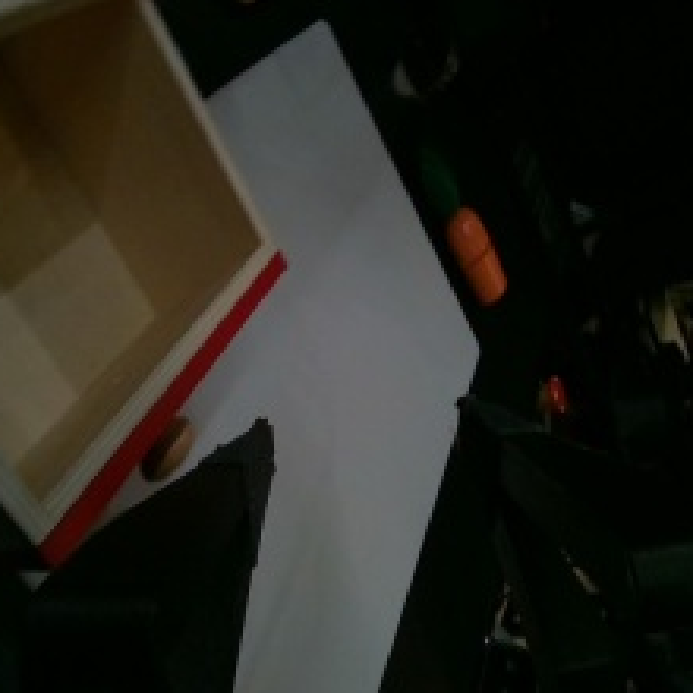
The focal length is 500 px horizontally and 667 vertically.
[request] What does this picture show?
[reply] It shows a dim view past a black gripper of an open wooden box, a pale board and an orange carrot-like object.
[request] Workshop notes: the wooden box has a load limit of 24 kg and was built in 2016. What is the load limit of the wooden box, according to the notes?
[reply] The wooden box has a load limit of 24 kg.
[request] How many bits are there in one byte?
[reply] Eight bits
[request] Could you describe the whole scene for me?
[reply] The view looks down on a pale, flat board lying on a very dark surface, with two black gripper fingers reaching in from the bottom. An open wooden box or drawer with a red front edge and a round knob is on the left. An orange carrot-like object with a green top lies to the right of the board, near some dim clutter.
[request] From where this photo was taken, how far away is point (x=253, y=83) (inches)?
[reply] about 12.8 in
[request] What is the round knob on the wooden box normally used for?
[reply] Pulling it open
